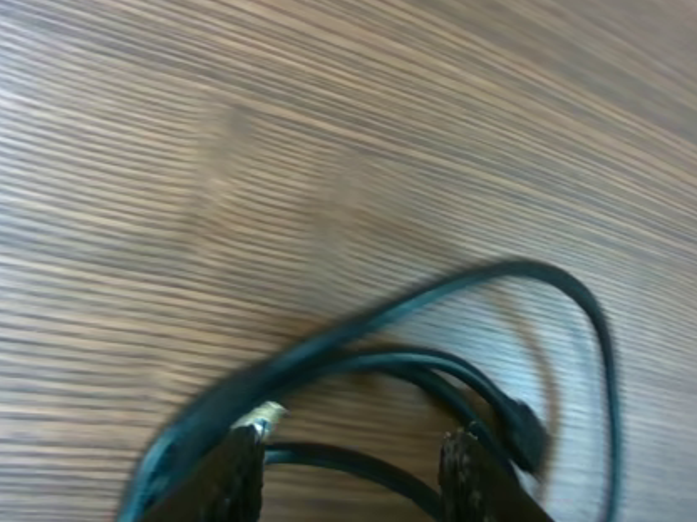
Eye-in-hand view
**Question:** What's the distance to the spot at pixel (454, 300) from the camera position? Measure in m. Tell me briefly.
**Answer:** 0.175 meters, roughly.

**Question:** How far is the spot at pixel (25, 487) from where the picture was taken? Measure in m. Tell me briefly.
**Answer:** Depth: 0.129 meters.

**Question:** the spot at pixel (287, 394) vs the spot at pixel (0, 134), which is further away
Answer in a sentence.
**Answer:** The spot at pixel (287, 394) sits farther back.

